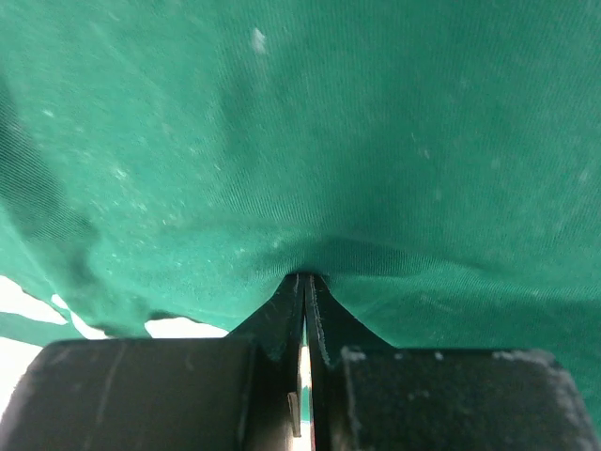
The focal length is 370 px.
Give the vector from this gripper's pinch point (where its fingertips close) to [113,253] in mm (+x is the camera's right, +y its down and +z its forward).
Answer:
(-84, -8, 11)

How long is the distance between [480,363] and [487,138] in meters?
0.07

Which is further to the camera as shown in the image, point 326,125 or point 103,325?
point 103,325

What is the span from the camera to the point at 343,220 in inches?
4.36

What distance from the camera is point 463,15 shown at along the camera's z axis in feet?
0.21

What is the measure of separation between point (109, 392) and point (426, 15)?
0.246 feet

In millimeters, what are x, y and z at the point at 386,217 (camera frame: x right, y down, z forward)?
(23, -4, 107)

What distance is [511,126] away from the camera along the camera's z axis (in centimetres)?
8.0

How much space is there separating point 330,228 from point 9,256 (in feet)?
0.55

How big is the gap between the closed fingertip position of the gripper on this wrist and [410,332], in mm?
53

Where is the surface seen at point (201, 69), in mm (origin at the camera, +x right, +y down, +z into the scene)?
(-25, -38, 86)

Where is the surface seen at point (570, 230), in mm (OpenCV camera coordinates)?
(70, 0, 97)

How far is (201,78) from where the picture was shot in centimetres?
8.8

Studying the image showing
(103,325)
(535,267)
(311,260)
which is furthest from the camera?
(103,325)

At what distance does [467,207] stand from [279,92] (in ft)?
0.19

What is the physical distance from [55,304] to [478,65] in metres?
0.25

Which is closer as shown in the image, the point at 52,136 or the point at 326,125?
the point at 326,125

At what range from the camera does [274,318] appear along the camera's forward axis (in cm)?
9.2

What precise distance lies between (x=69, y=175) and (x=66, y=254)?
5.6 centimetres

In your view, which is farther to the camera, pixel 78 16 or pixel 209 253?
pixel 209 253

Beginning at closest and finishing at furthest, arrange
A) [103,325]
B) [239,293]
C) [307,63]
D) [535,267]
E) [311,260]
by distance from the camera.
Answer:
[307,63]
[535,267]
[311,260]
[239,293]
[103,325]

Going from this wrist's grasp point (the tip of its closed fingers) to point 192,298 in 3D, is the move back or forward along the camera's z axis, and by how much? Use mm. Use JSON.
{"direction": "forward", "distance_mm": 28}

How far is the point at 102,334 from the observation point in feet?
0.81

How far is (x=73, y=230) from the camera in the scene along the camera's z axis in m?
0.15

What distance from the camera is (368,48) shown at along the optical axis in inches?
2.91

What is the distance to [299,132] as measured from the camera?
0.09m

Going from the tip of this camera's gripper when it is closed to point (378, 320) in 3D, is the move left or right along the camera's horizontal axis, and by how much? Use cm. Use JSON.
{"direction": "right", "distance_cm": 3.1}
